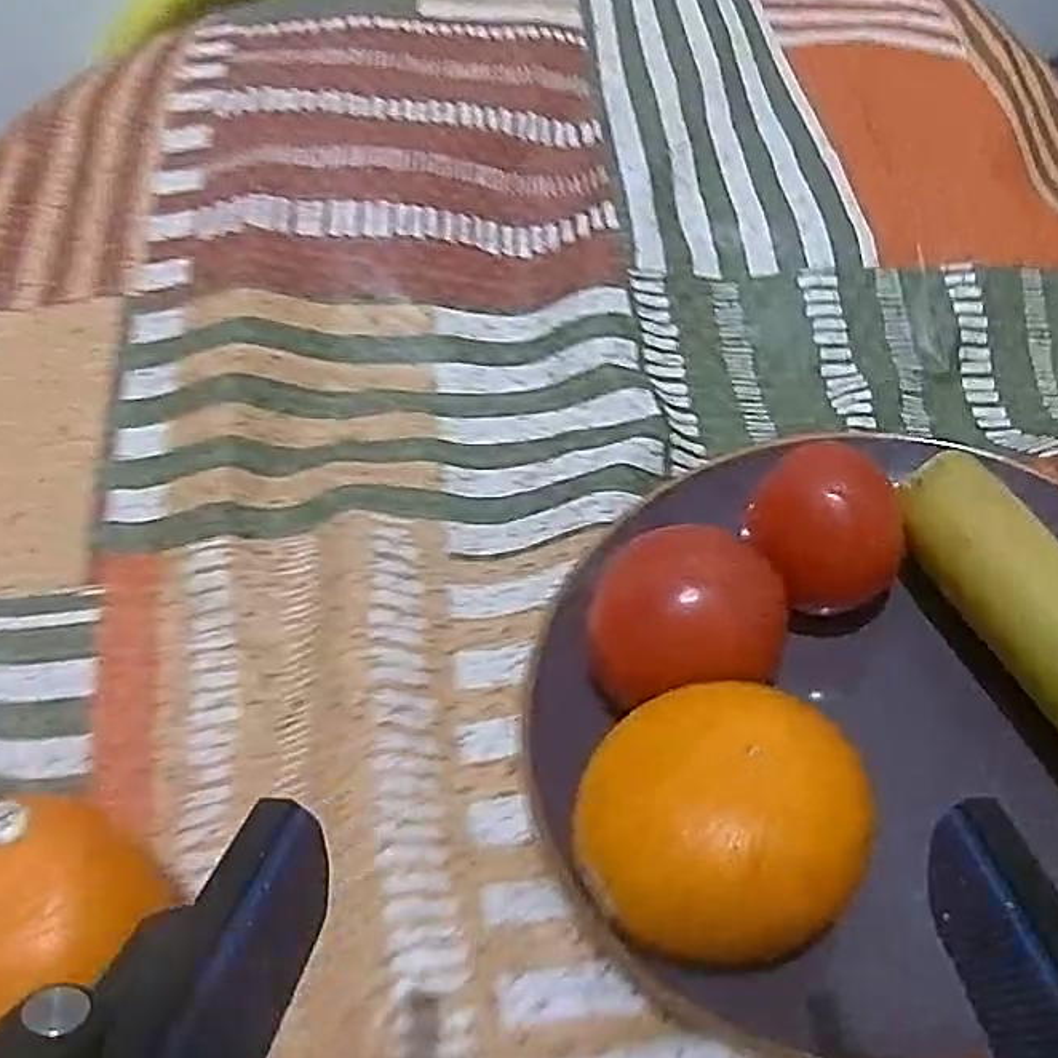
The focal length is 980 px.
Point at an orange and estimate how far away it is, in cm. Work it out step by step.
Location: (723, 827)
Edges: (592, 759), (854, 890)
Size in the image = √((854 - 592)² + (890 - 759)²) = 293 px
True size ≈ 6.2 cm
Depth = focal length · true size / size in the image = 980 · 6.2 / 293 = 20.7 cm
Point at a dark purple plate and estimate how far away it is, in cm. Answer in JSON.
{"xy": [935, 719], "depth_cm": 25.3}
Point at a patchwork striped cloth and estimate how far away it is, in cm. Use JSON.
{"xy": [234, 430], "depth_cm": 30.1}
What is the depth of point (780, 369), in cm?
37.0
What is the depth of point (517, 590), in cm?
28.9
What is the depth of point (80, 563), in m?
0.278
